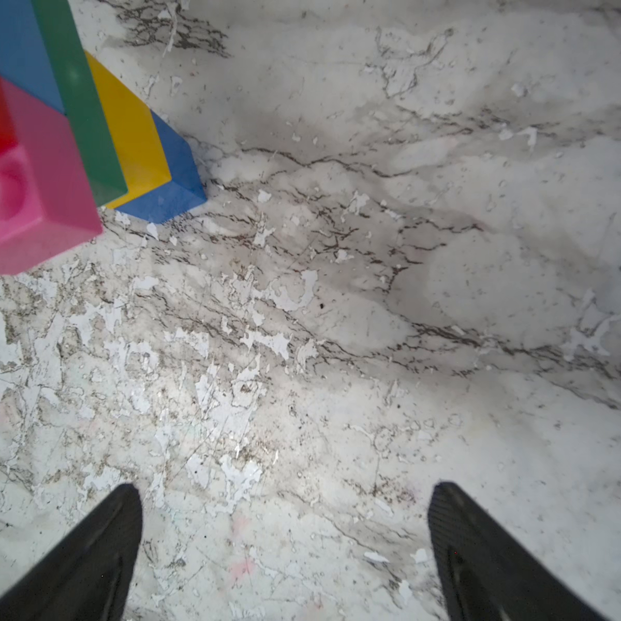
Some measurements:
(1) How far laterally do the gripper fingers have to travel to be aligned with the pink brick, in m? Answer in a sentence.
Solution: Taken left-right from the claw, the pink brick is located 0.051m left.
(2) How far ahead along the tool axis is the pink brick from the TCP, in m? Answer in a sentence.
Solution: The axial distance from the jaws to the pink brick is 0.005m.
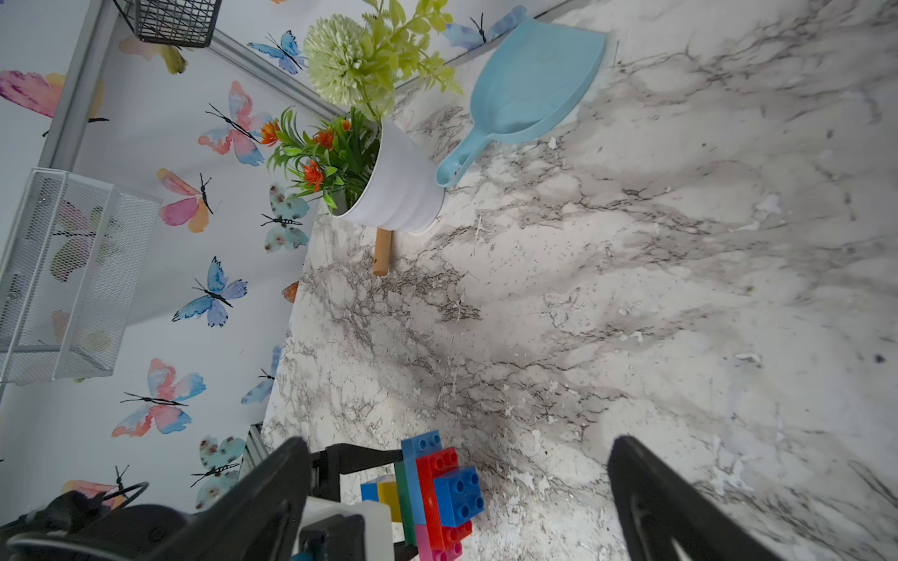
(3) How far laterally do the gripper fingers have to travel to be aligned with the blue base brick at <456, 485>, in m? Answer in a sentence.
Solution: Taken left-right from the claw, the blue base brick at <456, 485> is located 0.003m right.
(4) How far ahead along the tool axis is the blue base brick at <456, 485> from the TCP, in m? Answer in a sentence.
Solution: The axial distance from the jaws to the blue base brick at <456, 485> is 0.087m.
